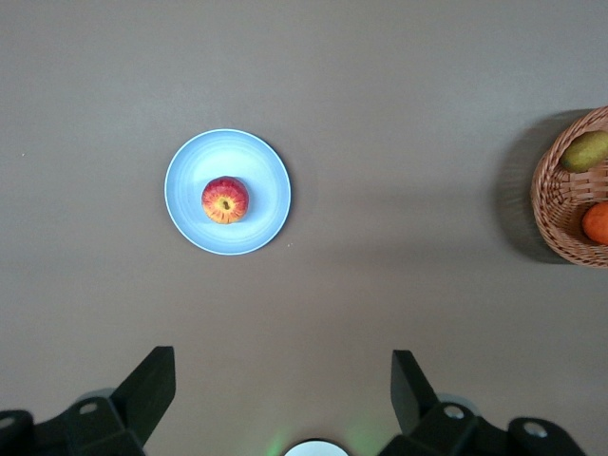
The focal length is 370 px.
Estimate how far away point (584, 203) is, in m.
0.588
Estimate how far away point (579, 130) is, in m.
0.517
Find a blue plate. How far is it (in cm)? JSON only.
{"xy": [214, 154], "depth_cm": 58.4}
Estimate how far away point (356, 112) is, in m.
0.575
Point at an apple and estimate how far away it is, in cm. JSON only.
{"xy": [224, 199], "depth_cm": 53.9}
